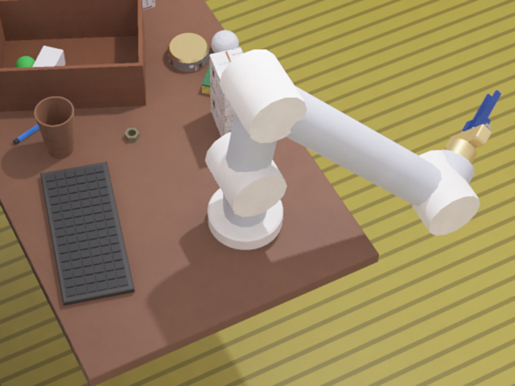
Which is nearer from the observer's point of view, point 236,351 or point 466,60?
point 236,351

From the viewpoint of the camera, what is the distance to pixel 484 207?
134.63 inches

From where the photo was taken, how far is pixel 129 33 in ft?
8.858

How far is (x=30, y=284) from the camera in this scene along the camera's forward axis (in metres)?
3.256

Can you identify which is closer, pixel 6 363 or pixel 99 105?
pixel 99 105

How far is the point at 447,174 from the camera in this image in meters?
2.335

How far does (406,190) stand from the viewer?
2303 mm

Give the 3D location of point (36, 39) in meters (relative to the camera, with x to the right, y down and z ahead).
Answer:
(-0.464, -0.322, 2.697)

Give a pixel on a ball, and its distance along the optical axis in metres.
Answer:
[224,41], 2.634 metres

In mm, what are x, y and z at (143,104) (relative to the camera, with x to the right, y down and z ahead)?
(-230, -179, 2592)

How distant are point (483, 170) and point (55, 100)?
4.726ft

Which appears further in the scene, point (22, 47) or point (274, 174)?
point (22, 47)

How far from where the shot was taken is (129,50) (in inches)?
105.62

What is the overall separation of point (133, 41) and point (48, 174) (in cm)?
39.2

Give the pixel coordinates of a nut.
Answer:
[132,132]

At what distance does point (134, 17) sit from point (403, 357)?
109.3cm

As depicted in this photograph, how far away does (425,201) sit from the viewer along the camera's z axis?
2328 millimetres

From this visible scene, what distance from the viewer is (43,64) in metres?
2.598

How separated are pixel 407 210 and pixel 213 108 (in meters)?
1.011
